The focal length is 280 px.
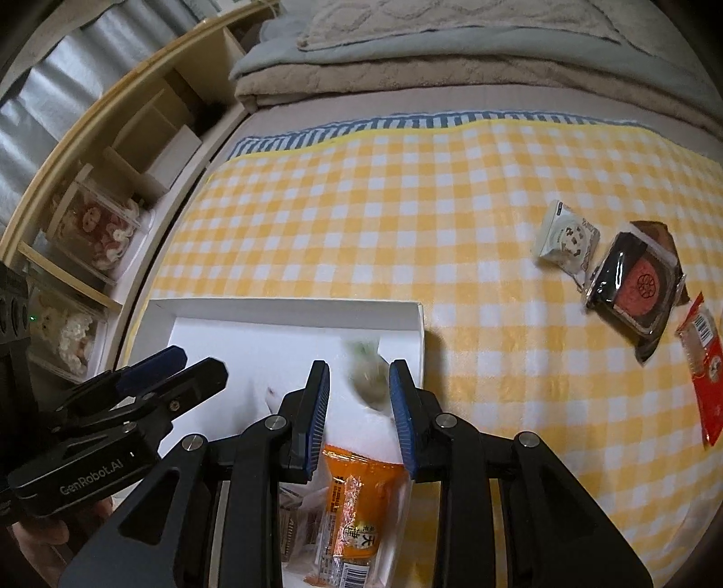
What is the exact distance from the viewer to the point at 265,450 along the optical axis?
6.5cm

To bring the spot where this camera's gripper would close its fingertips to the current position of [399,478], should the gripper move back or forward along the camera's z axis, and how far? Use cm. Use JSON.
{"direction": "forward", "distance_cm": 2.5}

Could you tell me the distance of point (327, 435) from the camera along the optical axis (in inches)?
7.87

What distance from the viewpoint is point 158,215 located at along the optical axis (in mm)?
456

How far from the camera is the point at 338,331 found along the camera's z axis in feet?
0.763

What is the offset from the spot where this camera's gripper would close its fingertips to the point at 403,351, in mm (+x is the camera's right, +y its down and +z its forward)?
(36, 5, 79)

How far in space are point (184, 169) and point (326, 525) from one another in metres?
0.693

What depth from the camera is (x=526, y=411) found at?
0.159 metres

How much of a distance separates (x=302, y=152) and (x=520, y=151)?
30.1 cm

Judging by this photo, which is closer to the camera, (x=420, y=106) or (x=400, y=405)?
(x=400, y=405)

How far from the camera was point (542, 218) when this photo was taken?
20.8cm

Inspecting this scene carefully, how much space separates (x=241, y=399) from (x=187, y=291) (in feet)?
0.591

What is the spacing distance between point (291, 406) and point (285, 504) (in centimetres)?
12.6

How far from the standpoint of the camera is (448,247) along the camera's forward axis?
9.49 inches

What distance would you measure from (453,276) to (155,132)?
0.729 metres

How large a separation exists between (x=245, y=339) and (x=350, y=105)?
0.452 meters

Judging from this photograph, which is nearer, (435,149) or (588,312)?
(588,312)

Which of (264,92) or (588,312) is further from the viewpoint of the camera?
(264,92)

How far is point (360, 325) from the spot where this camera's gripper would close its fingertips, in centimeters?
9.3

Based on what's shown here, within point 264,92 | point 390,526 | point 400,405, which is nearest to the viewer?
point 400,405

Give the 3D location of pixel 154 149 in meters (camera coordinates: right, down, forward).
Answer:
(-0.489, -0.357, 0.478)

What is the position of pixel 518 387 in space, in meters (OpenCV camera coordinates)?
(0.118, 0.065, 0.169)

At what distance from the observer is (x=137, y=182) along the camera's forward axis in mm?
449

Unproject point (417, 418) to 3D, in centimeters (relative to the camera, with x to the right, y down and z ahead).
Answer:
(2.0, 3.8, 8.1)

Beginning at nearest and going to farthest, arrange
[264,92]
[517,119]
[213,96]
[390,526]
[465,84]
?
[390,526]
[517,119]
[465,84]
[264,92]
[213,96]

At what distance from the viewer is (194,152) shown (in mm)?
534

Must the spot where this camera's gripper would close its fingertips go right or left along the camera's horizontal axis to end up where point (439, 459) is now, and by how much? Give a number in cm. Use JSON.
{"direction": "right", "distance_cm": 2.3}
